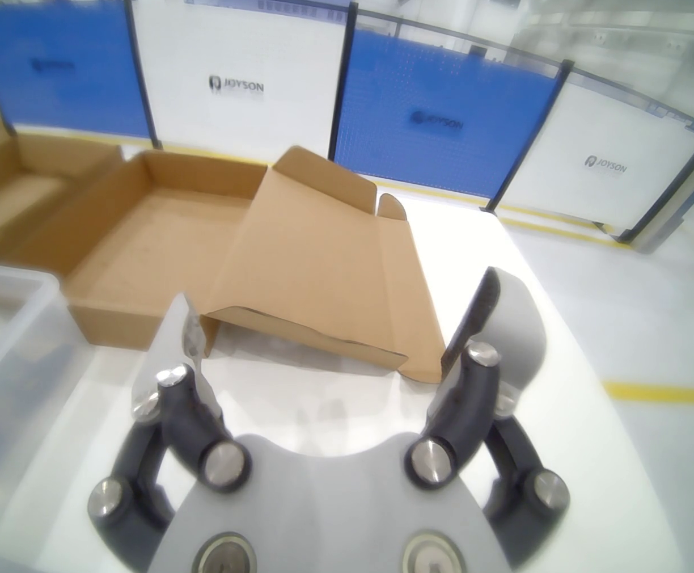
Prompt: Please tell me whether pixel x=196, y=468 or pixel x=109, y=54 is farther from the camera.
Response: Pixel x=109, y=54

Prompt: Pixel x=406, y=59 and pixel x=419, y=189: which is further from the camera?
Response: Pixel x=419, y=189

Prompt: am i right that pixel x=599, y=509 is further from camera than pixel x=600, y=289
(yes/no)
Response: No

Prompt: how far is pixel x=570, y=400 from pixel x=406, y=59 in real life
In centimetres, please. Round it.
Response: 218 cm

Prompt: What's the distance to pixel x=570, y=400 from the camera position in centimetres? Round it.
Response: 32 cm

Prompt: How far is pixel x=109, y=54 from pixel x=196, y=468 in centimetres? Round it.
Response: 292 cm

